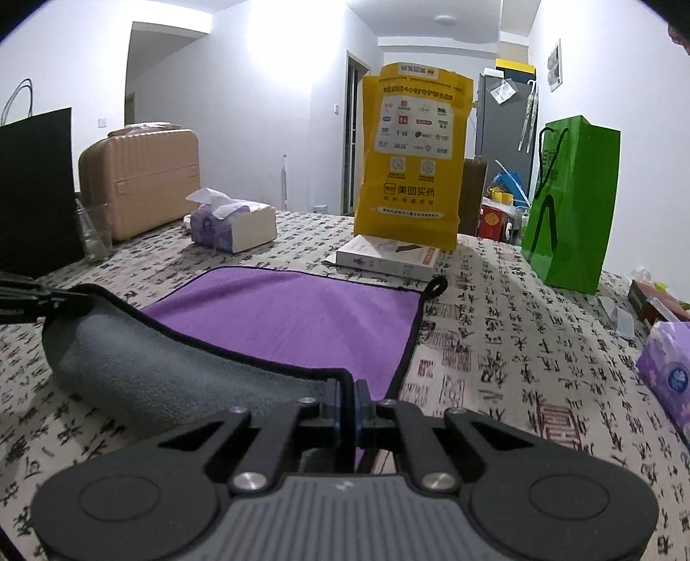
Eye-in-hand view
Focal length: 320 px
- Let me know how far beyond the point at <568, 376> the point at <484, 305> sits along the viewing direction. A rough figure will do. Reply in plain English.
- Just about 12 centimeters.
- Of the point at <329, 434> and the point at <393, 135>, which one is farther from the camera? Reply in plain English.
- The point at <393, 135> is further away.
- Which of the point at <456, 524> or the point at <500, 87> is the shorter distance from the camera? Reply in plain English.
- Should be the point at <456, 524>.
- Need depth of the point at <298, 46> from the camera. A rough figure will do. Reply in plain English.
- 221 centimeters or so.
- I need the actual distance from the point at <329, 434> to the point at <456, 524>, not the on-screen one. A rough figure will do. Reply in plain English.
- 5 centimeters
